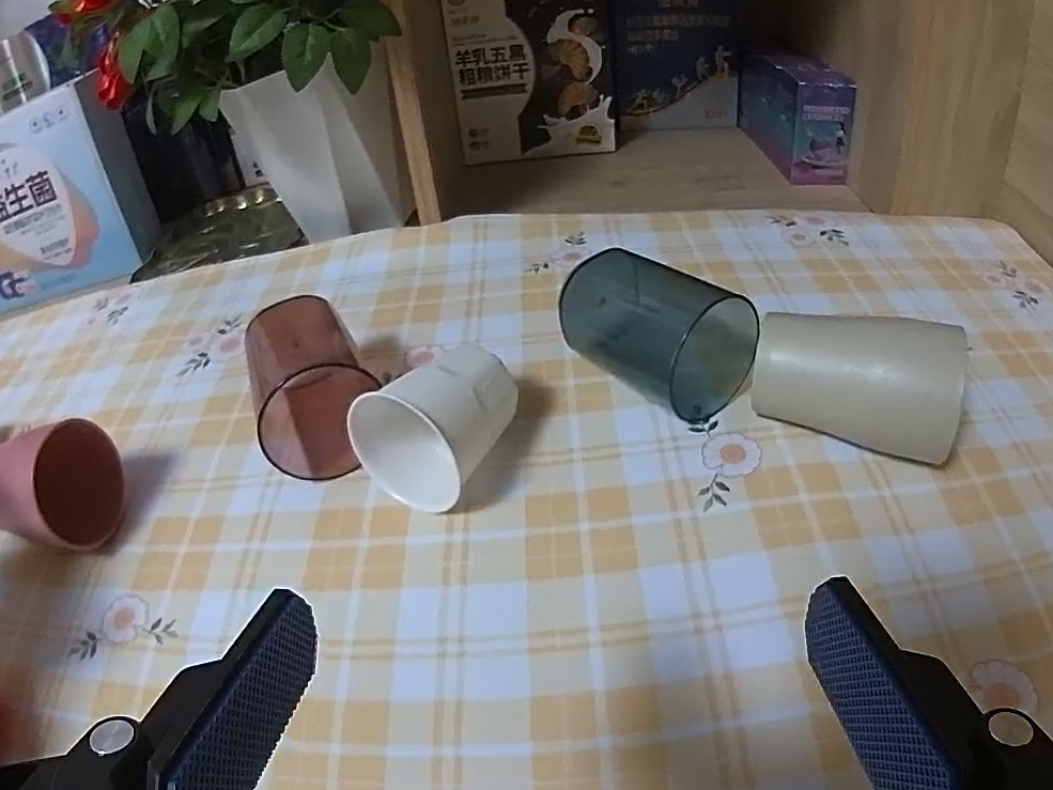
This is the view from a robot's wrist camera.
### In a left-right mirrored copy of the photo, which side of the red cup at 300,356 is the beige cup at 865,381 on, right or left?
left

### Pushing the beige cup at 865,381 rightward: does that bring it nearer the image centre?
no

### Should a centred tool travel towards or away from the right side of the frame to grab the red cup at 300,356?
away from

